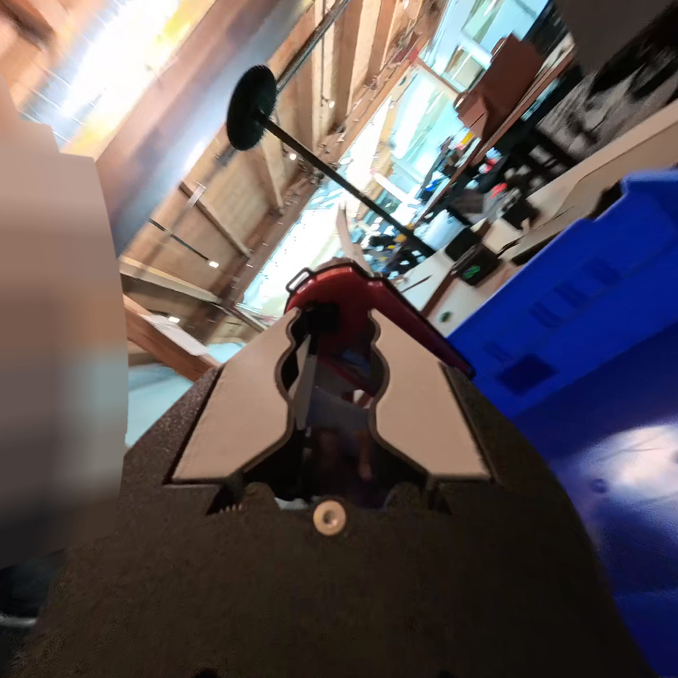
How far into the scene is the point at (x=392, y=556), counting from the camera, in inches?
1.9 inches, roughly.

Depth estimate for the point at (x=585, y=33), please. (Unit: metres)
It's 0.243 metres away.

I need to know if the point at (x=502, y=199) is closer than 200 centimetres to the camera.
No

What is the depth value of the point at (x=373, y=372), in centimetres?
The point at (x=373, y=372) sits about 11.3 centimetres away.

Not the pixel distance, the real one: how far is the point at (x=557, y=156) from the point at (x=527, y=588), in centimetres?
My estimate is 270.5 centimetres.

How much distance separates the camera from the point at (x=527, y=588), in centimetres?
Its depth is about 4.4 centimetres.

